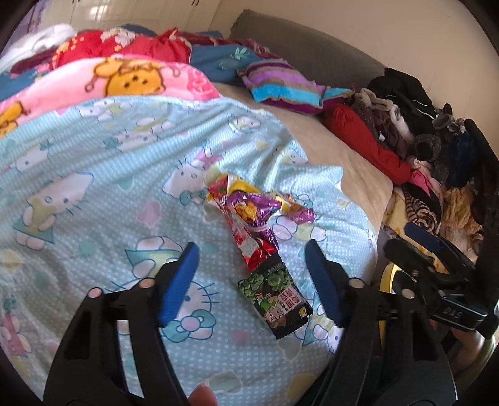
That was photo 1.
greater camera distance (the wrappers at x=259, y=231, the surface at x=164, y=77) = The surface at x=164, y=77
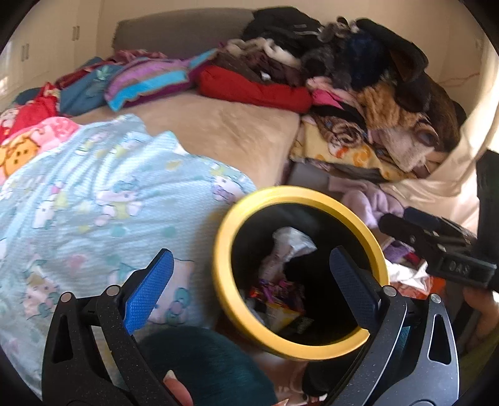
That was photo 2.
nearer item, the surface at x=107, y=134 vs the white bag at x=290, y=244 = The white bag at x=290, y=244
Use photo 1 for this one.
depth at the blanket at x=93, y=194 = 0.175 metres
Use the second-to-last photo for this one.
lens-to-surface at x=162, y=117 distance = 0.322 metres
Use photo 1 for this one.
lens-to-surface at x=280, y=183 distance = 0.321 metres
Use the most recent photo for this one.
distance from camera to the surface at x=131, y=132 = 0.376 metres
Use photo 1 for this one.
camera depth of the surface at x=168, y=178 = 0.227 metres
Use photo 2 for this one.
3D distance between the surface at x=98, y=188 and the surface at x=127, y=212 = 0.100 metres
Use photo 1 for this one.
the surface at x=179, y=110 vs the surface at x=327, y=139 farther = The surface at x=327, y=139
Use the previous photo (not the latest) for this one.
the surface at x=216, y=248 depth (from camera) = 0.200 metres
